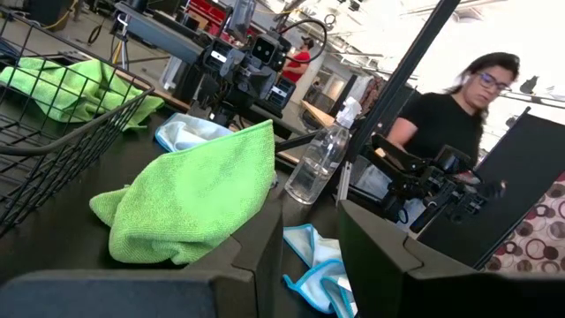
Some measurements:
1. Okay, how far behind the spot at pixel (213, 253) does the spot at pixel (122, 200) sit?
9.2 inches
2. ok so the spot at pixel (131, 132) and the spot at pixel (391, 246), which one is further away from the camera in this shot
the spot at pixel (131, 132)
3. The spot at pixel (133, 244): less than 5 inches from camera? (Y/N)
N
